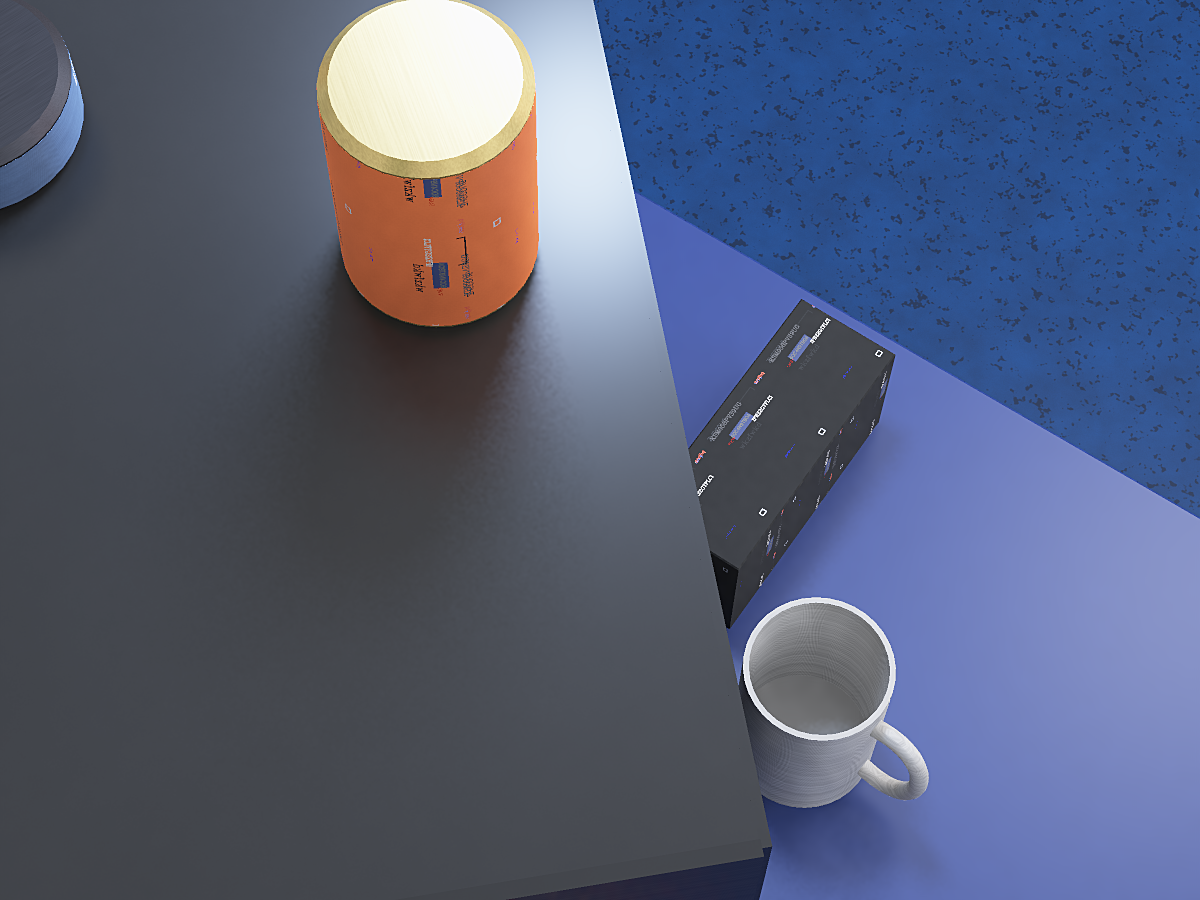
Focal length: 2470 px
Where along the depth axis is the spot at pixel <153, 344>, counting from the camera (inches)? 35.9
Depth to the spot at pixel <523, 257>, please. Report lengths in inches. 35.5
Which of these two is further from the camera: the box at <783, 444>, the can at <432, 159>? box
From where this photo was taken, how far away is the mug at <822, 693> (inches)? 54.6
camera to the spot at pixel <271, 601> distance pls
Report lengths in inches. 34.2
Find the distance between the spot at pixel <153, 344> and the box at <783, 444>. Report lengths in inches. 20.6
